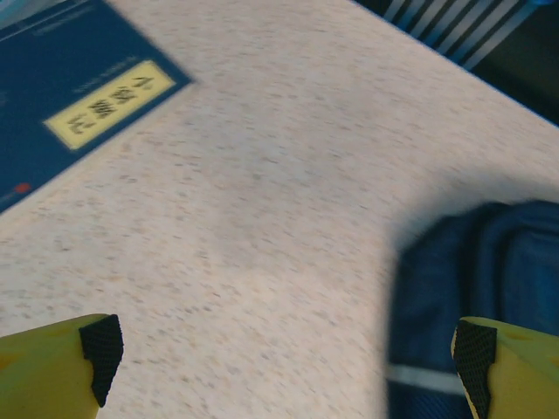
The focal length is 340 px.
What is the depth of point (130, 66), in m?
0.278
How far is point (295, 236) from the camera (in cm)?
27.2
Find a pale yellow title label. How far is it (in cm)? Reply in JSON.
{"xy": [106, 106], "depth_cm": 26.2}
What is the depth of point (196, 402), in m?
0.222
